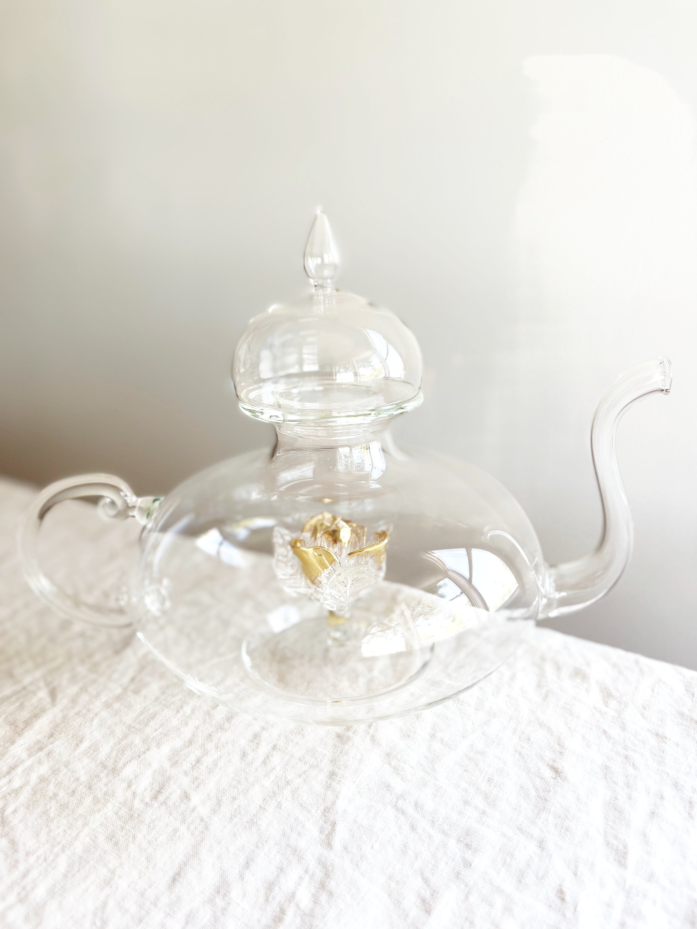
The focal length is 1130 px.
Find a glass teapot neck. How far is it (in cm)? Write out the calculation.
Location: (332, 460)
Edges: (270, 466), (401, 452)
Span in the image = √((401 − 270)² + (466 − 452)²) = 132 px
Physical span ≈ 5.4 cm
Depth = focal length × physical span / span in the image = 1130 × 5.4 / 132 = 46.2 cm
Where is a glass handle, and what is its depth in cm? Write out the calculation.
Location: (109, 509)
Edges: (57, 611), (98, 474)
Span in the image = √((98 − 57)² + (611 − 474)²) = 143 px
Physical span ≈ 6.3 cm
Depth = focal length × physical span / span in the image = 1130 × 6.3 / 143 = 49.8 cm
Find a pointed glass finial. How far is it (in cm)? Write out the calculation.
Location: (321, 253)
Edges: (320, 210), (322, 286)
Span in the image = √((322 − 320)² + (286 − 210)²) = 76 px
Physical span ≈ 3.1 cm
Depth = focal length × physical span / span in the image = 1130 × 3.1 / 76 = 46.1 cm
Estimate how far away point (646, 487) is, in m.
0.558
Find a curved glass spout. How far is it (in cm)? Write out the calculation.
Location: (613, 498)
Edges: (572, 611), (643, 362)
Span in the image = √((643 − 572)² + (611 − 362)²) = 259 px
Physical span ≈ 10.7 cm
Depth = focal length × physical span / span in the image = 1130 × 10.7 / 259 = 46.7 cm
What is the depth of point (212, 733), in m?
0.450
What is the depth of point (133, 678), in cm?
48.6
